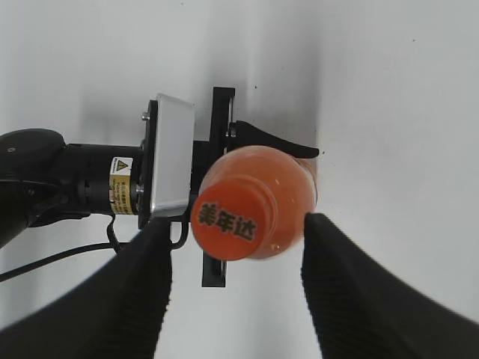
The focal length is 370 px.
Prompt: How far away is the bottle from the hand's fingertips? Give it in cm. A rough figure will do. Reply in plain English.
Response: Something like 2 centimetres.

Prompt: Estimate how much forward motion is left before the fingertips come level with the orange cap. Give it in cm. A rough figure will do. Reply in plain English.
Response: Estimated 1 centimetre.

